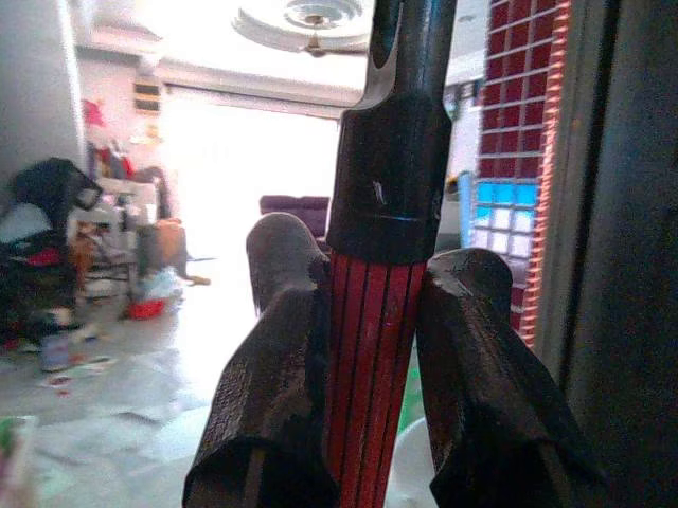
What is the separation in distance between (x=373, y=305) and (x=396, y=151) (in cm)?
3.1

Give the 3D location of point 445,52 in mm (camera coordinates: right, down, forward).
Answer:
(18, -36, 77)

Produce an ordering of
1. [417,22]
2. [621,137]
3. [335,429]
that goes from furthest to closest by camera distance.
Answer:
[621,137]
[335,429]
[417,22]

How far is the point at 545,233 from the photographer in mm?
818

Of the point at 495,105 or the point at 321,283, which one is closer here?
the point at 321,283

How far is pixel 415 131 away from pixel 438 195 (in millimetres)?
14

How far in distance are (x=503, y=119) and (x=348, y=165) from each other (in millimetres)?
912

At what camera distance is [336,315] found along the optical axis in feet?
0.296

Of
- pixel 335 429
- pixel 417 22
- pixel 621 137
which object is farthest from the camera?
pixel 621 137

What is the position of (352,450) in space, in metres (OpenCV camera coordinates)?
(0.002, 0.045, 0.098)

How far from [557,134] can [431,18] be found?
2.805 feet

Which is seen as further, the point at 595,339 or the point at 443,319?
the point at 595,339

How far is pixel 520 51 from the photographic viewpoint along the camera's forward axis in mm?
843

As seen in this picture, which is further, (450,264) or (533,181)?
(533,181)

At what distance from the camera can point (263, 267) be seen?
0.097 m

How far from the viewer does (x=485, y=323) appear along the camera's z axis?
71 millimetres

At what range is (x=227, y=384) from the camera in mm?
62

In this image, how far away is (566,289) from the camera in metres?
0.847

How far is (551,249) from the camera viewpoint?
2.706 feet

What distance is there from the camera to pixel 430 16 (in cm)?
7.3

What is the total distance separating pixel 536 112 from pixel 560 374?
1.756 feet

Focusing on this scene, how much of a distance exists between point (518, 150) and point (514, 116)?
0.230ft

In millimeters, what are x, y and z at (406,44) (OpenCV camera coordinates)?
(11, -36, 74)
